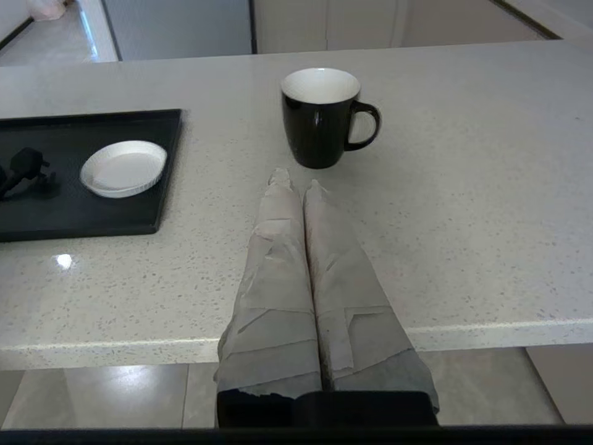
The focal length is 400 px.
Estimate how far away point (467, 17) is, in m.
1.267
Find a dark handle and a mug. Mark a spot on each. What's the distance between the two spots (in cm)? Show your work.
Dark handle: pixel (356, 109), depth: about 44.2 cm
Mug: pixel (315, 136), depth: about 44.8 cm
Offset in the image plane: about 5.4 cm
Depth offset = 44.8 - 44.2 = 0.6 cm
Distance = sqrt(offset in the image plane^2 + depth offset^2) = sqrt(5.4^2 + 0.6^2) = 5.4 cm
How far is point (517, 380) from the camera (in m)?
1.088
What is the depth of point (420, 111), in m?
0.565
